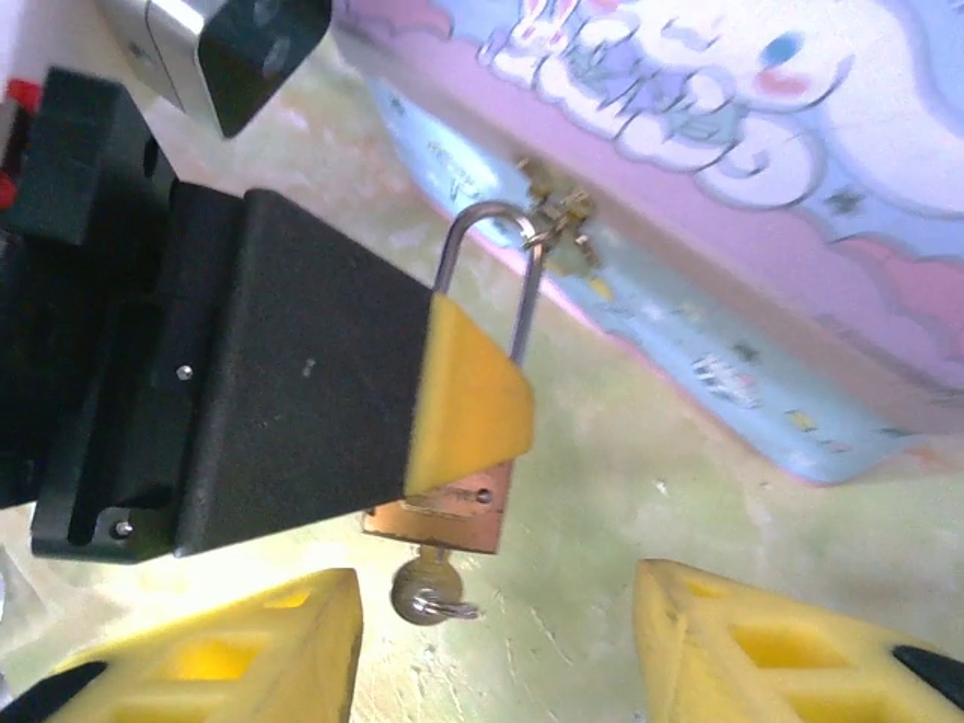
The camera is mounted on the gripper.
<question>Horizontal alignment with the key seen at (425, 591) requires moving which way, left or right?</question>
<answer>left</answer>
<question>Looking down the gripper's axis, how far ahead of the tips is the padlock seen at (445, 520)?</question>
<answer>The padlock seen at (445, 520) is 2.8 cm ahead.</answer>
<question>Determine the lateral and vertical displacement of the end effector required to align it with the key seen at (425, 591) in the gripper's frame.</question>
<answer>Move the gripper 1.5 cm left and 2.8 cm down.</answer>
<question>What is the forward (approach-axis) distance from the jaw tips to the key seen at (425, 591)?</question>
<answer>Around 2.8 cm to go.</answer>
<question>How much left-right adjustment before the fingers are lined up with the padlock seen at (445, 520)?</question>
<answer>My estimate is 1.0 cm left.</answer>
